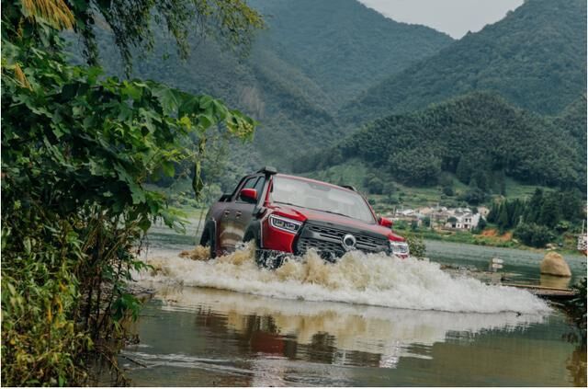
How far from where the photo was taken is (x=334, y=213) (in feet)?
45.8

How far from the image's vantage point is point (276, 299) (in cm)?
1154

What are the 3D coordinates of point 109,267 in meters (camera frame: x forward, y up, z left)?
(6.54, -0.53, 1.35)

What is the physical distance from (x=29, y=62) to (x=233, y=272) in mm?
8068

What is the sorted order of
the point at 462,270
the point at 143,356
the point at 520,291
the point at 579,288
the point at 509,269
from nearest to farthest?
the point at 143,356, the point at 579,288, the point at 520,291, the point at 462,270, the point at 509,269

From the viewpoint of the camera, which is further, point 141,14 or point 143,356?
point 141,14

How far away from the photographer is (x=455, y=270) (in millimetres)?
26938

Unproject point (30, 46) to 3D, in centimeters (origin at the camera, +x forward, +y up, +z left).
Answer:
(545, 90, 160)

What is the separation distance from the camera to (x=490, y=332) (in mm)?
9992

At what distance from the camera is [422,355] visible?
297 inches

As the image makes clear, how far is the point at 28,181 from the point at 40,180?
5.9 inches

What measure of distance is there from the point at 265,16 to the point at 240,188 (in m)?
3.49

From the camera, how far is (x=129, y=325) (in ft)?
25.3

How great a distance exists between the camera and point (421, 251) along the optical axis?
3219 centimetres

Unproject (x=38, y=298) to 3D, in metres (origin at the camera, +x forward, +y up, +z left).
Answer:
(5.04, -0.59, 1.44)

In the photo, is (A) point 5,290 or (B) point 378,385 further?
(B) point 378,385

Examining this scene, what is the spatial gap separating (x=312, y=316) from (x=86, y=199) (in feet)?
15.8

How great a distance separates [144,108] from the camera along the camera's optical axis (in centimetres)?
508

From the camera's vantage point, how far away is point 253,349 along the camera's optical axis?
690 centimetres

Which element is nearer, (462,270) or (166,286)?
(166,286)

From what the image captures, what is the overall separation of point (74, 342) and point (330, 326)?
3931 mm

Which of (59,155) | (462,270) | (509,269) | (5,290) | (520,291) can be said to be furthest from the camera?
(509,269)

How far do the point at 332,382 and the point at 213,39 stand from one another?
9036 mm
